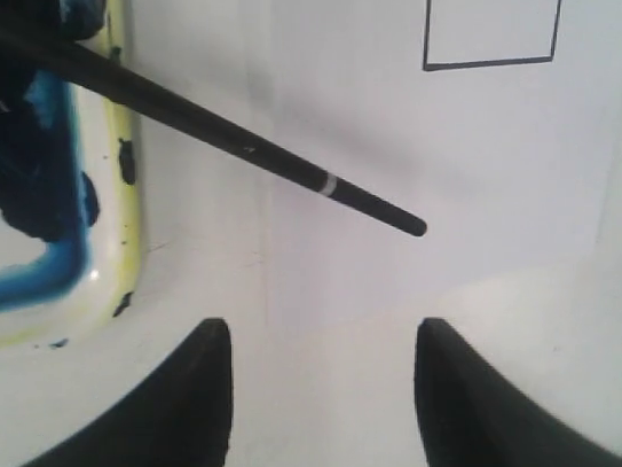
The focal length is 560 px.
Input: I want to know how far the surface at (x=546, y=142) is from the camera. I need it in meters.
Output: Approx. 0.31 meters
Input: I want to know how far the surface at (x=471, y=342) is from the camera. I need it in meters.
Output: Approx. 0.10 meters
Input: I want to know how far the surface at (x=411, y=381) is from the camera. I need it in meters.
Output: Approx. 0.32 meters
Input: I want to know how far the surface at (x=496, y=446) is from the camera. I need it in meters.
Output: Approx. 0.09 meters
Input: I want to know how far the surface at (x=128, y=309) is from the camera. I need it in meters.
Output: Approx. 0.23 meters
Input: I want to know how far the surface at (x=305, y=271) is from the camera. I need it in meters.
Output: Approx. 0.26 meters
